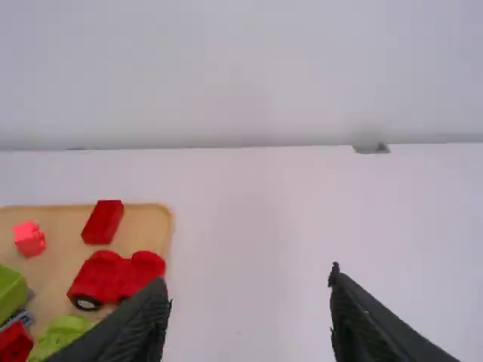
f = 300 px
(1) What is the depth gap between the gripper fingertips and the red brick, along the approach direction only? Roughly is fine. Tell me briefly.
Solution: 0.25 m.
(2) How far to the left or right of where the gripper is pointing is the red brick? Roughly is fine. Tell me briefly.
Solution: 0.19 m to the left to line up with the red brick.
